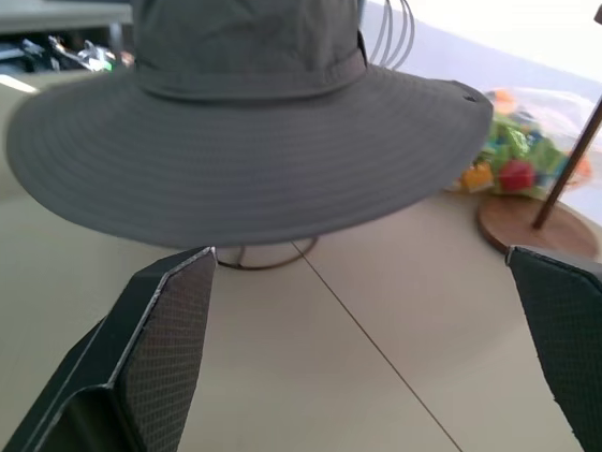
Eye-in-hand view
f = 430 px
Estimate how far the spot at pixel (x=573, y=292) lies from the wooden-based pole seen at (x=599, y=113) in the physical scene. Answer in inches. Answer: Somewhere around 18.2 inches.
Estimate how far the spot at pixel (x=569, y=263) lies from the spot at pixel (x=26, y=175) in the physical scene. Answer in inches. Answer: Somewhere around 8.2 inches.
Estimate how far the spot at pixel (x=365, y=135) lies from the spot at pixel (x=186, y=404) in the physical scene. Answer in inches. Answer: Somewhere around 6.5 inches.
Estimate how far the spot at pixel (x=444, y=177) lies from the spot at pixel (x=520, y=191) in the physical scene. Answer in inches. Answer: Somewhere around 15.4 inches.
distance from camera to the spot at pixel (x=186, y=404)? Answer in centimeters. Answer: 7.9 centimeters, roughly.
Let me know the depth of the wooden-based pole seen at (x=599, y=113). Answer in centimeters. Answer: Roughly 43.8 centimeters from the viewpoint.
